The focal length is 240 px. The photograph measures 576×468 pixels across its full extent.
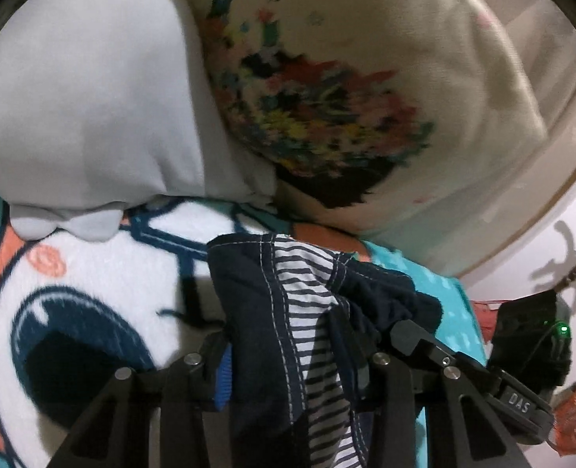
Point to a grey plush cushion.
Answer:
(94,115)

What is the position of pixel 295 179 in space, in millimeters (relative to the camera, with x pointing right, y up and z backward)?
(7, 49, -216)

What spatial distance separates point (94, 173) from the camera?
105mm

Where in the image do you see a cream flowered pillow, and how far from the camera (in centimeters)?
(350, 102), 13.2 centimeters

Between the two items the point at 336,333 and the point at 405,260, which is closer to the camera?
the point at 336,333

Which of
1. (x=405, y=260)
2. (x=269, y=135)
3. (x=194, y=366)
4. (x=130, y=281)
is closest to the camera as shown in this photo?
(x=194, y=366)

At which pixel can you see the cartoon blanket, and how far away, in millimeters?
[94, 291], 112 millimeters

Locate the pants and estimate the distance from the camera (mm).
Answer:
(262, 322), 97 mm

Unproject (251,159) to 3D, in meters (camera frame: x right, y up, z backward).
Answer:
(-0.031, 0.064, -0.201)

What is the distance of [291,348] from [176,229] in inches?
5.17

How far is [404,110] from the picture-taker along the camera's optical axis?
12.9 cm

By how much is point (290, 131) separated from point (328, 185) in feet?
0.215

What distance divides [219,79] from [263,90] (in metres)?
0.033

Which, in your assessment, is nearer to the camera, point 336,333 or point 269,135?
point 336,333

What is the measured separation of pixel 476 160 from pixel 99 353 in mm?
320

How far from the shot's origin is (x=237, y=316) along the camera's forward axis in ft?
0.328

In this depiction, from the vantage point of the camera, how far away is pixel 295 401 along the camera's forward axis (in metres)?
0.077

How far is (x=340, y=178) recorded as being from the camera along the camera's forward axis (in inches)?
7.67

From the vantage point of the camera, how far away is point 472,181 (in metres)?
0.208

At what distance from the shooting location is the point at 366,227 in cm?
29.6

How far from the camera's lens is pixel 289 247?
4.71 inches
